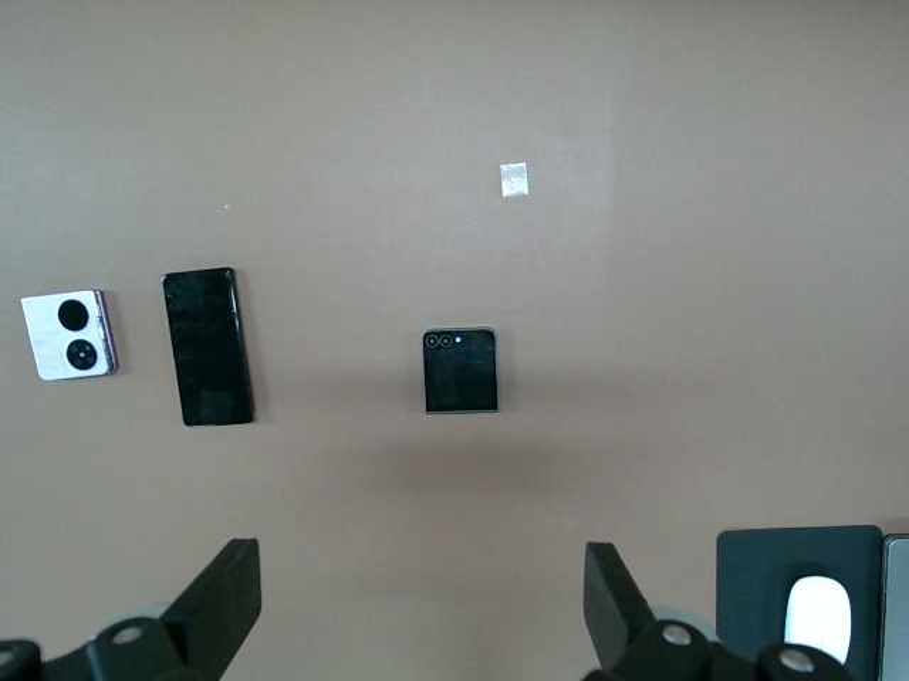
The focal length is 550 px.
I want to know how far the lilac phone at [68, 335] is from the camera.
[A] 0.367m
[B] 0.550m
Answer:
B
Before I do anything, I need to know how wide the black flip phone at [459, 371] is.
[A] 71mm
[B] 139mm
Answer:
A
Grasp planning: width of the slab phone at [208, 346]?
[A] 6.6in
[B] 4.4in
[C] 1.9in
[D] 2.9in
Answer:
D
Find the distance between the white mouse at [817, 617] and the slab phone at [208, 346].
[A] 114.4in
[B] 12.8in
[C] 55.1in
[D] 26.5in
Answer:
D
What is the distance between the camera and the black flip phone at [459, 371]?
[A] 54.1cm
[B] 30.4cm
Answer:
A
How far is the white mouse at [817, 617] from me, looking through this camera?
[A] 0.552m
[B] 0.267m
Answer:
A
